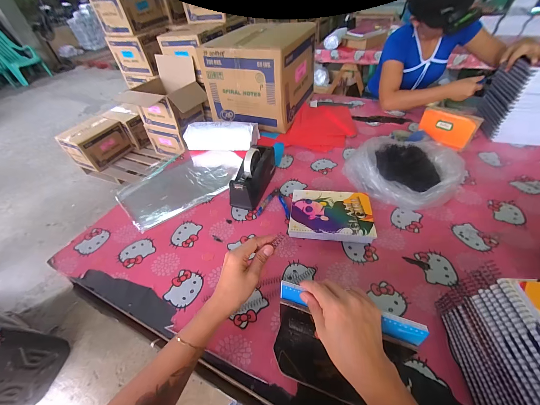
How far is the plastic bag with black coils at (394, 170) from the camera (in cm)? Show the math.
Edges: (345, 160), (462, 183)
True size ≈ 33.4 cm
Apparent size = √((462 - 345)² + (183 - 160)²) = 119 px
Focal length ≈ 240 px
Distance from the camera = focal length · true size / apparent size = 240 · 33.4 / 119 = 67.4 cm
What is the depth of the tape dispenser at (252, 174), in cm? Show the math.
Edges: (269, 146), (237, 208)
True size ≈ 20.4 cm
Apparent size = √((269 - 237)² + (208 - 146)²) = 70 px
Distance from the camera = focal length · true size / apparent size = 240 · 20.4 / 70 = 69.9 cm
